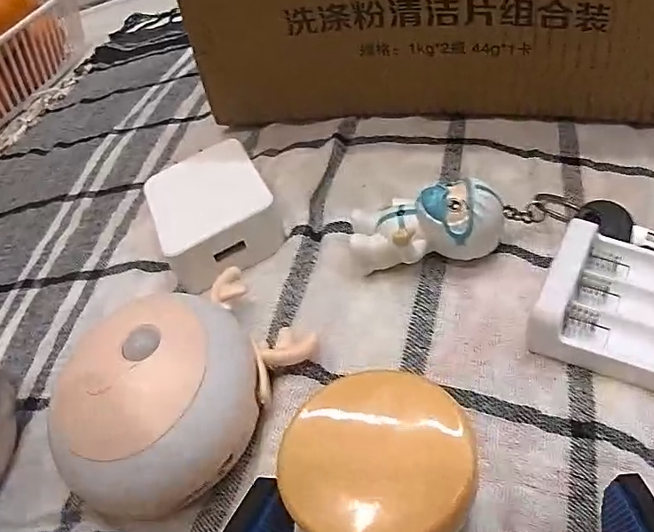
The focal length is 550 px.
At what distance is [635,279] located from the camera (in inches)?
5.91

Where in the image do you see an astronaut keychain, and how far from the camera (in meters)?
[430, 230], 0.172 meters

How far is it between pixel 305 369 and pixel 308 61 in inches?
5.65

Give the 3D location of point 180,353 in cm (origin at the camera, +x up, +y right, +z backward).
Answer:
(-2.2, -4.0, -14.3)

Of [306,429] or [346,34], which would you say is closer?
[306,429]

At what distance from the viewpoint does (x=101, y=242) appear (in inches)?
9.55

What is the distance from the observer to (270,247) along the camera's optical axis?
0.665 ft

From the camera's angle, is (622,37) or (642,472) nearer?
(642,472)

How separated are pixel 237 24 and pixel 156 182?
79 millimetres

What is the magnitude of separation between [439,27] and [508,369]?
0.468 ft

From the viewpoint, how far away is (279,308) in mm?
185

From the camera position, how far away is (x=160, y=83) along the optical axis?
1.188 ft

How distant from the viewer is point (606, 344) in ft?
0.452

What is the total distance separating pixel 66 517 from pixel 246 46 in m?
0.202

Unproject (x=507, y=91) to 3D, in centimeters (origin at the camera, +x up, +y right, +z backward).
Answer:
(7.8, 7.5, -22.3)

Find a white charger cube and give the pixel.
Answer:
[213, 217]

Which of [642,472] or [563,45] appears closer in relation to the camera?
[642,472]

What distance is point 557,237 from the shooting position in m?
0.180

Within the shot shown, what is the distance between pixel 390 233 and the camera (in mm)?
178
